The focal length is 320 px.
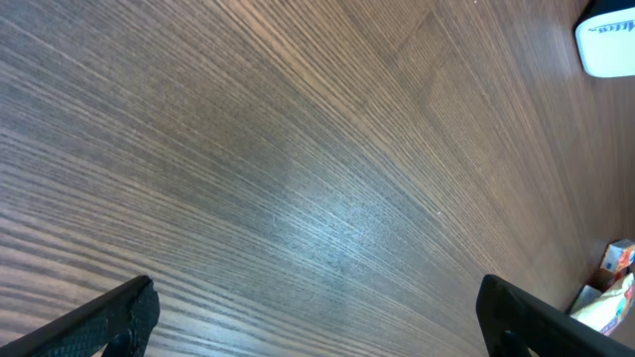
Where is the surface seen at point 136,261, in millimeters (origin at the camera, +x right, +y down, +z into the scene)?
(-91, 41, 160)

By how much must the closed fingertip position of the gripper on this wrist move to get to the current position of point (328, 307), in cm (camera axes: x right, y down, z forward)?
(0.9, 6.4, 14.9)

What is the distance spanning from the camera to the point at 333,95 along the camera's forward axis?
19.2 centimetres

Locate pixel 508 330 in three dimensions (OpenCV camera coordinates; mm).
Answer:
(48, 38, 81)

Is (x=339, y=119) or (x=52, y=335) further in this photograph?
(x=339, y=119)

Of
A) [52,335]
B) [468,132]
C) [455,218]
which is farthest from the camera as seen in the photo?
[455,218]

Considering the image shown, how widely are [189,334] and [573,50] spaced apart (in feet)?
1.40

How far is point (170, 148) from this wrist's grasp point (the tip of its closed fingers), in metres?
0.10

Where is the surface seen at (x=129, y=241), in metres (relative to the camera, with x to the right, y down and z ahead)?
(-0.092, 0.030, 0.156)

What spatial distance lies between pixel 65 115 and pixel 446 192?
10.45 inches

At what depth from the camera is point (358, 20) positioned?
7.35 inches

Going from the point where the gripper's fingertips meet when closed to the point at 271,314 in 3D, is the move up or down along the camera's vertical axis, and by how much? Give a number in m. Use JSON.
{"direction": "down", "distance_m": 0.058}

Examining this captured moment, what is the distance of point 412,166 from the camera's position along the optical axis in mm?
247

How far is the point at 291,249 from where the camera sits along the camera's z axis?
0.21m

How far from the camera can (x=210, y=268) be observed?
0.18m

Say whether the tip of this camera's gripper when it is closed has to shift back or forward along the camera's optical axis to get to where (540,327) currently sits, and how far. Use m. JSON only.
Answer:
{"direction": "back", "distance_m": 0.026}

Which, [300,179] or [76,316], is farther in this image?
[300,179]

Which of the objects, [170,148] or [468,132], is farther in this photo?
[468,132]

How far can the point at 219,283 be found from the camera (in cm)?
18.9

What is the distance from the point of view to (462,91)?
9.97 inches

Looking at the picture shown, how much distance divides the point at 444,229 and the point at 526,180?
5.29 inches

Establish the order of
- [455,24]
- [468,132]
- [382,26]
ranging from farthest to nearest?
1. [468,132]
2. [455,24]
3. [382,26]

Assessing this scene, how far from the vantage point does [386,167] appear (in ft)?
0.76

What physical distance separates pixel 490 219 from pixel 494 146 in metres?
0.08

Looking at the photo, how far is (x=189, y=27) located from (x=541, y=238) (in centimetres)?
47.3

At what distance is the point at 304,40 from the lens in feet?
0.57

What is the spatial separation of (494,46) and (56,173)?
0.30m
